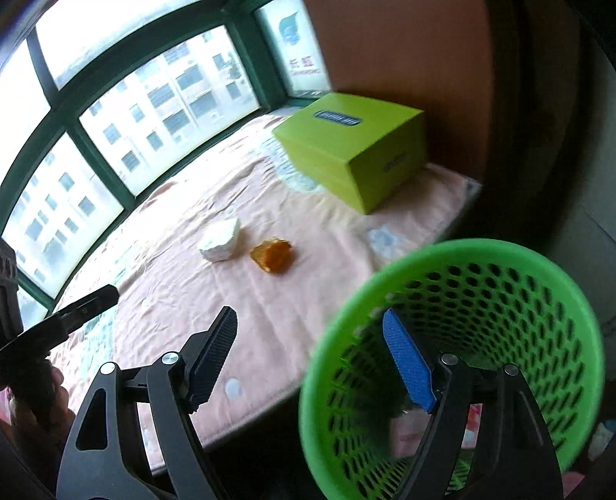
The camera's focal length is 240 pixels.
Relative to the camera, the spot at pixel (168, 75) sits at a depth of 49.4 cm.
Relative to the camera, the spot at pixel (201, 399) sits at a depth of 6.6 cm.
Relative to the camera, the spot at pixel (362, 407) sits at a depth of 21.7 cm.
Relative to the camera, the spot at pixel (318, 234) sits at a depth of 30.0 cm.
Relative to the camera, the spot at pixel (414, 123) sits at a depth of 24.4 cm.
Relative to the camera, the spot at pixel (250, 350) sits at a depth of 22.9 cm.
